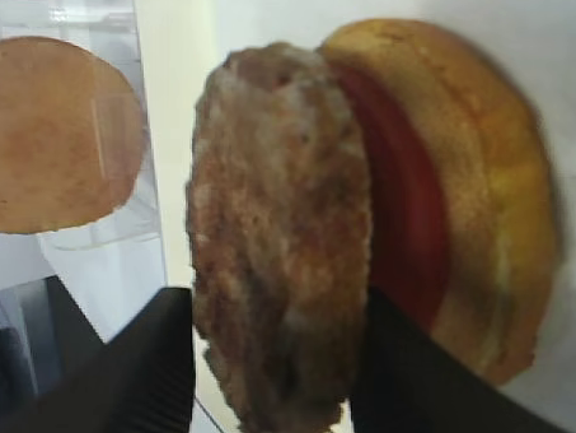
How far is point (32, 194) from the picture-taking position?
0.290 m

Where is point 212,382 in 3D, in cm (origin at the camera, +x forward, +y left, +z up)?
(26.7, 3.2, -7.0)

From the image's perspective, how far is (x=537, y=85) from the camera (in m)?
0.120

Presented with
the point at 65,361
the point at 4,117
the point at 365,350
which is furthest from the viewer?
the point at 65,361

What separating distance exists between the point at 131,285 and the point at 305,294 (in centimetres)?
33.7

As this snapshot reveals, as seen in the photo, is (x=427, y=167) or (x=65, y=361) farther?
(x=65, y=361)

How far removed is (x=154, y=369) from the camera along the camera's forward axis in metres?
0.090

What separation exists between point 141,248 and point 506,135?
0.963ft

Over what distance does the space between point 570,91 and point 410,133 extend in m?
0.029

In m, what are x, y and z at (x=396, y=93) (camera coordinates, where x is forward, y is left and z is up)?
(0.127, -0.022, 0.025)

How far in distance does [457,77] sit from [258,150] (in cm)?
4.1

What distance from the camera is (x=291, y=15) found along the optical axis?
7.10 inches

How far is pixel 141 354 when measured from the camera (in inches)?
3.53

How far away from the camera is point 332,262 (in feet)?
0.336

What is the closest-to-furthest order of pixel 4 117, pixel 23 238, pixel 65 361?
pixel 4 117 < pixel 23 238 < pixel 65 361

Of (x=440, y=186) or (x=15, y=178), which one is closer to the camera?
(x=440, y=186)

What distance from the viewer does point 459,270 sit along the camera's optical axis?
123 mm

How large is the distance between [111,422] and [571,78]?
9.6 cm

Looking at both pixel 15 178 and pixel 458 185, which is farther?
pixel 15 178

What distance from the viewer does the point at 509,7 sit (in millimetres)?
121

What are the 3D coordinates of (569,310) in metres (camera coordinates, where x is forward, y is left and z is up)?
(0.126, -0.056, -0.018)

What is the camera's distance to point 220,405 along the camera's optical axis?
256mm

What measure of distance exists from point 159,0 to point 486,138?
155mm
